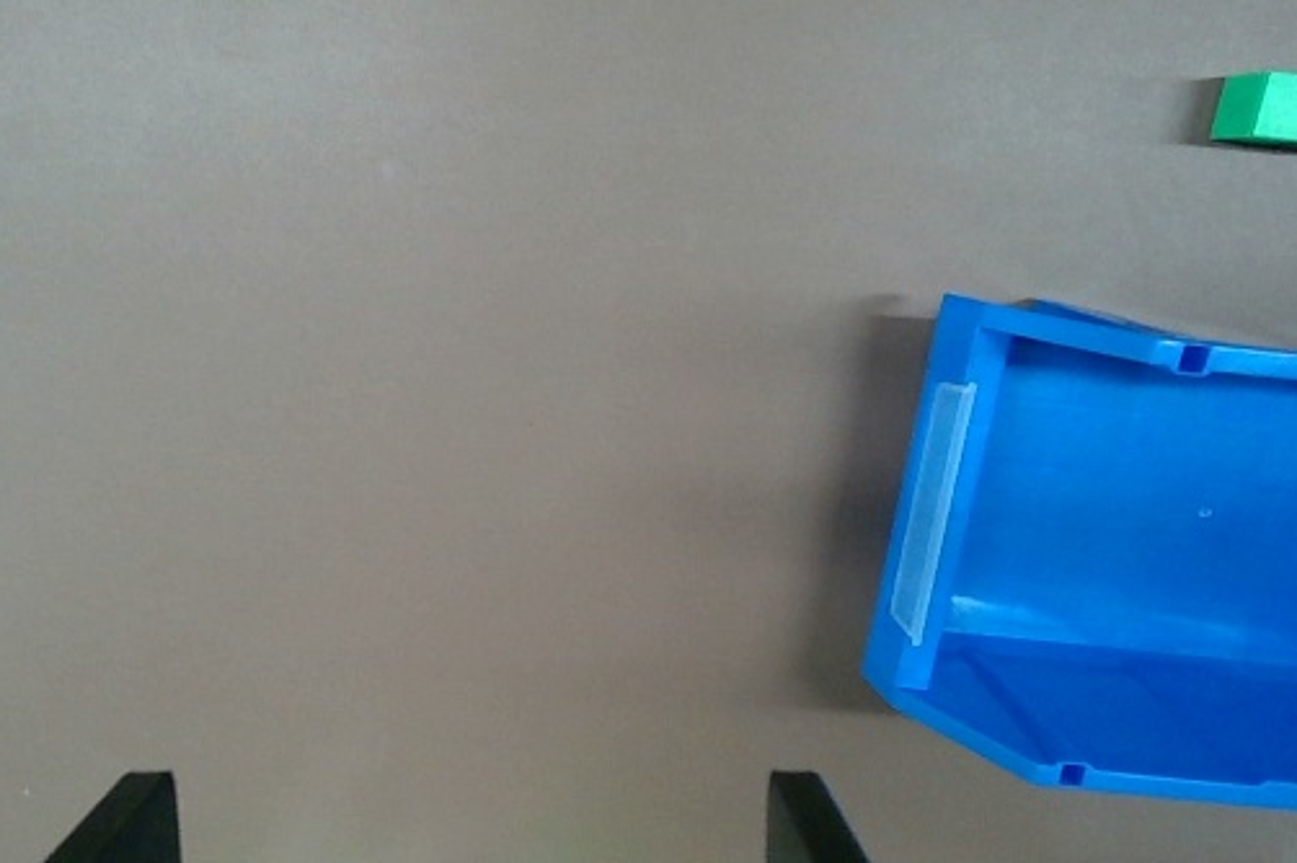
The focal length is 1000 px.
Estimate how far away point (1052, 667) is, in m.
0.64
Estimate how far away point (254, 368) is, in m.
0.63
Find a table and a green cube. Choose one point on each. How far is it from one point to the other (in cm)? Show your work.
Table: pixel (476, 851), depth ~ 72.0 cm
Green cube: pixel (1269, 107), depth ~ 53.8 cm
Difference in the image plane ~ 64.7 cm
Depth difference = 72.0 - 53.8 = 18.2 cm
Distance = sqrt(difference in the image plane**2 + depth difference**2) = sqrt(64.7**2 + 18.2**2) = 67.2 cm
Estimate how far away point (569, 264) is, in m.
0.61
